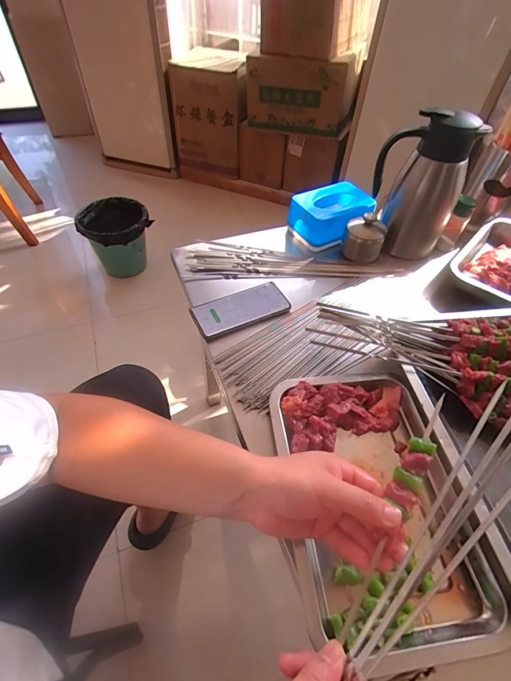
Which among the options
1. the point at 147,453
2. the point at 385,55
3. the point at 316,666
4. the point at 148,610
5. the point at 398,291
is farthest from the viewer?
the point at 385,55

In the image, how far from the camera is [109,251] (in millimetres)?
1391

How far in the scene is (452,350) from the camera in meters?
0.511

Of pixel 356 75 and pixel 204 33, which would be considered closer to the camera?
pixel 356 75

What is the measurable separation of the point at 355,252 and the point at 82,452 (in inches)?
23.40

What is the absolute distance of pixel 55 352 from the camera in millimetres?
1262

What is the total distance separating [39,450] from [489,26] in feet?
7.020

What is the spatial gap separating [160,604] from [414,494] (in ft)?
2.505

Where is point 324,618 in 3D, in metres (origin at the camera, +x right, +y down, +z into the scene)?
(0.069, 0.276, 0.343)

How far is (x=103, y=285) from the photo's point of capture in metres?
1.585

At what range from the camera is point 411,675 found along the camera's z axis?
32.0 centimetres

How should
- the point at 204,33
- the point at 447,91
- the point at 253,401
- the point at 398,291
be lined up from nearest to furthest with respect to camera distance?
the point at 253,401, the point at 398,291, the point at 447,91, the point at 204,33

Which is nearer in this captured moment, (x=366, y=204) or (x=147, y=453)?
(x=147, y=453)

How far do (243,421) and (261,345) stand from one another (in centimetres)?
13.2

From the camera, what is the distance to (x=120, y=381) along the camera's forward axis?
1.822 ft

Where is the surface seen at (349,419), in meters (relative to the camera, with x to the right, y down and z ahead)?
(0.129, 0.108, 0.473)

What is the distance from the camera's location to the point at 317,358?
21.41 inches

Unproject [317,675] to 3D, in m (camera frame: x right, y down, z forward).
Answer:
(0.046, 0.246, 0.253)

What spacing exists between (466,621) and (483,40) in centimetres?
206.7

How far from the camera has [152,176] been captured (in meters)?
2.096

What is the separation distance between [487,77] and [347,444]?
1998 mm

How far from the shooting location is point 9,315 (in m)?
1.369

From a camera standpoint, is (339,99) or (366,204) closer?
(366,204)
